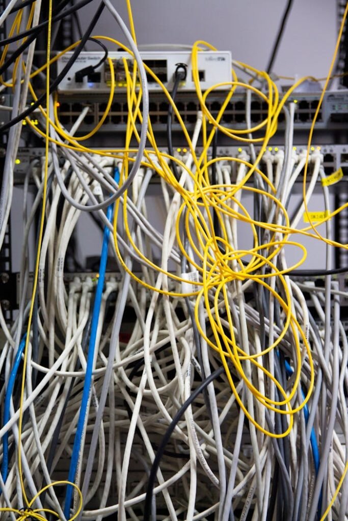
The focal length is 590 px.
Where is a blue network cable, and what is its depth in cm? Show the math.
Position in the image: (90, 359)
Edge pixels: (67, 518), (116, 167)
Apparent span = sqrt((116 - 67)^2 + (518 - 167)^2) = 354 px
True span ≈ 43.5 cm
Depth = focal length * true span / apparent span = 590 * 43.5 / 354 = 72.5 cm
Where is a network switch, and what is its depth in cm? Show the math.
Position in the image: (153, 62)
Edge pixels: (59, 73), (231, 66)
Apparent span = sqrt((231 - 59)^2 + (73 - 66)^2) = 172 px
True span ≈ 24.2 cm
Depth = focal length * true span / apparent span = 590 * 24.2 / 172 = 83.0 cm
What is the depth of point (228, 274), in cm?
72.9
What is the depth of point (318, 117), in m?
0.851
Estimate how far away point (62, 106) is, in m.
0.845
